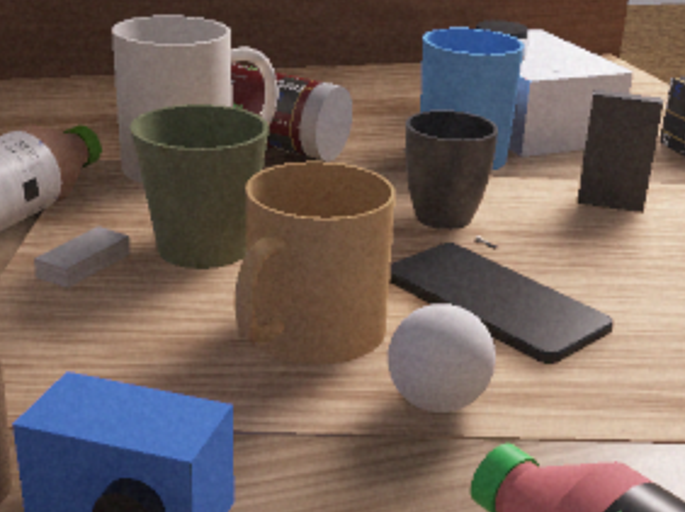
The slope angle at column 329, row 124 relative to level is 89 deg.
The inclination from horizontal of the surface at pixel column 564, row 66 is 1 deg.
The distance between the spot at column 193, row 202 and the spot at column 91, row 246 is 8 centimetres.
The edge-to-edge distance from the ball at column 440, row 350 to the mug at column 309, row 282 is 3 centimetres.
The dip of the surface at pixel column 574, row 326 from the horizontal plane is 1 deg.
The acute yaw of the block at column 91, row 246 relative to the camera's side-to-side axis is 60 deg.
